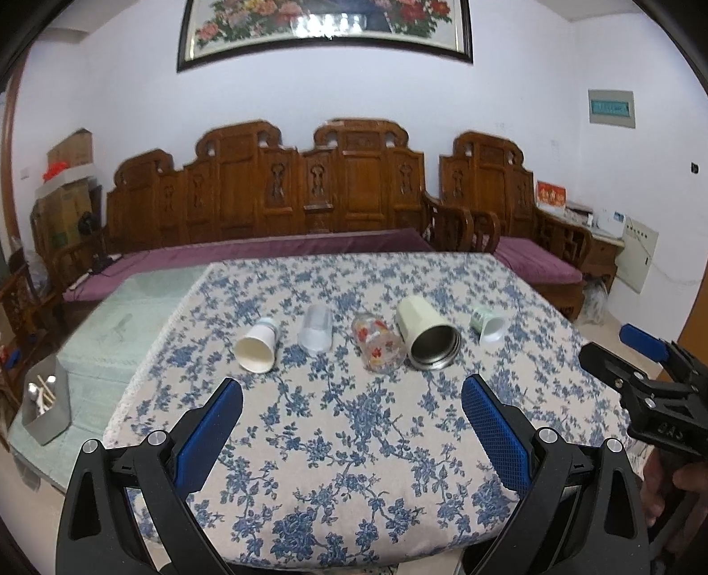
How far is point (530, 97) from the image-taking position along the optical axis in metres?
1.258

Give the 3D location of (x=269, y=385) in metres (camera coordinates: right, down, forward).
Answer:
(-0.135, 0.155, 0.402)

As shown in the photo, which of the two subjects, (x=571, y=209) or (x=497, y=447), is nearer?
(x=497, y=447)

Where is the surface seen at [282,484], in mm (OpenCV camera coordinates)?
(-86, 232, 257)

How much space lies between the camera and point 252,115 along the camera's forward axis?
1272 mm

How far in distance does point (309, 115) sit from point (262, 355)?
1403 mm

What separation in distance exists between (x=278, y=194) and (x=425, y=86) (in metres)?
1.077

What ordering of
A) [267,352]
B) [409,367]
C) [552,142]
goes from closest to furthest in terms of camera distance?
[267,352], [409,367], [552,142]

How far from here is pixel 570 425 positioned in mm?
294

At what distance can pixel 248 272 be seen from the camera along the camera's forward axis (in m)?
0.764

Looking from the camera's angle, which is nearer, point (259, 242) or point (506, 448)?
point (506, 448)

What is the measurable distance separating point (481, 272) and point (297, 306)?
0.565 m

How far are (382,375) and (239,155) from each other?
4.750 ft

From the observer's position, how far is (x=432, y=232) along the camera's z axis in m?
1.324

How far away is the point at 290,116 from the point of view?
1300 millimetres

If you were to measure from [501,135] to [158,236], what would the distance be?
226.8 centimetres

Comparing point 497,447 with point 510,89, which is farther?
point 510,89

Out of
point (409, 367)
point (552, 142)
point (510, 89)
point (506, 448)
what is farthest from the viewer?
point (552, 142)

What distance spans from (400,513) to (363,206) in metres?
1.429

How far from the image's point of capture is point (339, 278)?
2.407ft

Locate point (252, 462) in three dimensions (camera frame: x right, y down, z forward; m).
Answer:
(-0.129, 0.219, 0.278)

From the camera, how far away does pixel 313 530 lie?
0.206m

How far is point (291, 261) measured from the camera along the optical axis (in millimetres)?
833
